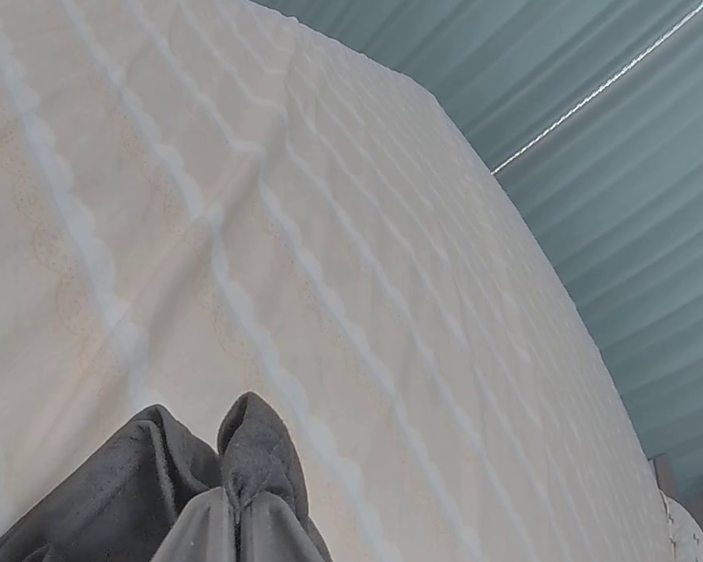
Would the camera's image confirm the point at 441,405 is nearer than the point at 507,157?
Yes

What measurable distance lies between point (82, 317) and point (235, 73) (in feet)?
1.032

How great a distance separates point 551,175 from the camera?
1.466m

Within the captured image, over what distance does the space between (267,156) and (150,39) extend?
150 mm

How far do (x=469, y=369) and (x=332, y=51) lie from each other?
59.3 cm

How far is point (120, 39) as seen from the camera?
0.265 m

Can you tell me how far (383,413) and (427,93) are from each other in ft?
3.835

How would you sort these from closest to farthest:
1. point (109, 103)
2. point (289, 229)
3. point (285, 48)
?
point (109, 103)
point (289, 229)
point (285, 48)

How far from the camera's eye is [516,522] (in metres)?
0.339

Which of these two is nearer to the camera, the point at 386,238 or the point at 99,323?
the point at 99,323

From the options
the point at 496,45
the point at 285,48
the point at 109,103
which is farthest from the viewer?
the point at 496,45

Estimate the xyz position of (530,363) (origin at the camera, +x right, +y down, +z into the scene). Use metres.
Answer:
(0.243, 0.107, 0.550)

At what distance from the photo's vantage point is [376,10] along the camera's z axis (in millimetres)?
1594

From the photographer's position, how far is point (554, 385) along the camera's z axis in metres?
0.611

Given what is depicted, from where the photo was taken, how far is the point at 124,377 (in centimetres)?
14.5

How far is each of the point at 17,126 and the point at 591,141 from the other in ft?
5.387

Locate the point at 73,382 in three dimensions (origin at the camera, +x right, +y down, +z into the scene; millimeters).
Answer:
(-104, 40, 131)

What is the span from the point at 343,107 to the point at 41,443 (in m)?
0.531

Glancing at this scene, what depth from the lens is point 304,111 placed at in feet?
1.416

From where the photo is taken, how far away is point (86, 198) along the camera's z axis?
0.569 ft

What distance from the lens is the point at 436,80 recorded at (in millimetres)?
1564

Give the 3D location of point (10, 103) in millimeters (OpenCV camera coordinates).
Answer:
(-177, -100, 161)

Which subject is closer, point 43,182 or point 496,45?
point 43,182
